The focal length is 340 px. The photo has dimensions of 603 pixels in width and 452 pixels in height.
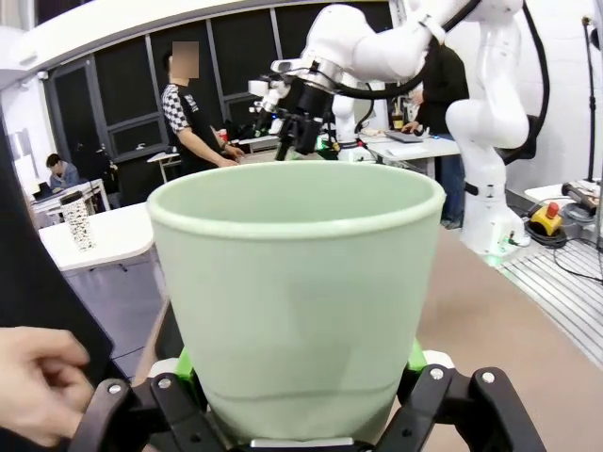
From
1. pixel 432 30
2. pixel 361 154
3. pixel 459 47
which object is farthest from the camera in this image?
pixel 459 47

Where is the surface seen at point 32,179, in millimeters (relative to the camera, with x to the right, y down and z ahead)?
(-2856, -562, 2807)

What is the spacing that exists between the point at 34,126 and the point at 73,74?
96.4cm

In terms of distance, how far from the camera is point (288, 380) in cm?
7.8

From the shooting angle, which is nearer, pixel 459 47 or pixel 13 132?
pixel 459 47

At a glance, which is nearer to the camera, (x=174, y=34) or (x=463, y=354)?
(x=463, y=354)

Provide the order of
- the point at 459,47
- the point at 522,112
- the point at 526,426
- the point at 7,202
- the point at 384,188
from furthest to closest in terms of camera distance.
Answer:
the point at 459,47 → the point at 522,112 → the point at 7,202 → the point at 384,188 → the point at 526,426

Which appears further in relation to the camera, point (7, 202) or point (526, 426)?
point (7, 202)

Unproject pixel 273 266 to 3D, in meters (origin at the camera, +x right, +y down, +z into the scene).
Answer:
(-0.005, 0.007, 0.065)

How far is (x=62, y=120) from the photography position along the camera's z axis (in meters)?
3.977

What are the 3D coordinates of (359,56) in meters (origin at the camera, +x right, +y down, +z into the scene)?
(0.108, -0.324, 0.568)

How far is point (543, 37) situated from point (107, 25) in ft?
16.312

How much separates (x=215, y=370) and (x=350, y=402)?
3.8 centimetres

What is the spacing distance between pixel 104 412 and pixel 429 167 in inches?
83.71

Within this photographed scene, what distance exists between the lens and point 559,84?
83.52 inches

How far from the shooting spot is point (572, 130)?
2125 millimetres

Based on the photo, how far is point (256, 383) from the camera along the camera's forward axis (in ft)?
0.261

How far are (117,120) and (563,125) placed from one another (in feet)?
17.388

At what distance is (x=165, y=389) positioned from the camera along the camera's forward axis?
91 mm

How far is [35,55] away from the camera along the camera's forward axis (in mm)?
3166

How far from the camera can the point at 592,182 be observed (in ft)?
3.605

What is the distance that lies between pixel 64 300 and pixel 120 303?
7.282 ft

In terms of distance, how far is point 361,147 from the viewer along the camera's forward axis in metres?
1.920
